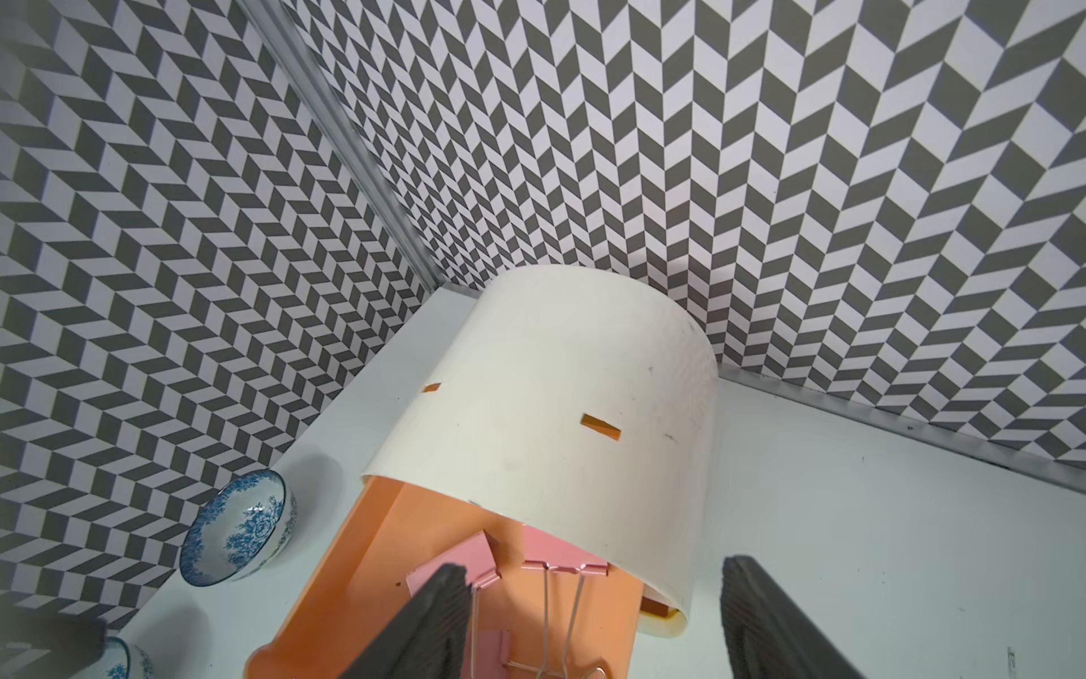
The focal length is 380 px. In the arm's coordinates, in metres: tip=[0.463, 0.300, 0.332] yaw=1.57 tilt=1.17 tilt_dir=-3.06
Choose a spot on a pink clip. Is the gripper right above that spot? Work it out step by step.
Pink clip: at (484, 576)
Spot straight below the gripper: (621, 636)
Offset right in the image: about -0.075 m
Offset up in the image: about 0.026 m
Image right, in the arm's axes = (cos(yaw), sin(yaw)) = (cos(1.57), sin(1.57)) = (0.001, 1.000)
Image up, in the arm's axes = (-sin(yaw), cos(yaw)) = (-1.000, 0.001)
Move = offset right * image right + offset up * image up = -0.075 * (0.001, 1.000) + 0.026 * (-1.000, 0.001) = (-0.026, -0.075) m
New position = tip + move = (0.463, 0.300) + (-0.026, -0.075) = (0.437, 0.225) m
Length of the move = sqrt((-0.026)^2 + (-0.075)^2) = 0.079 m
Lined up (within 0.02 m)? 0.079 >= 0.02, so no
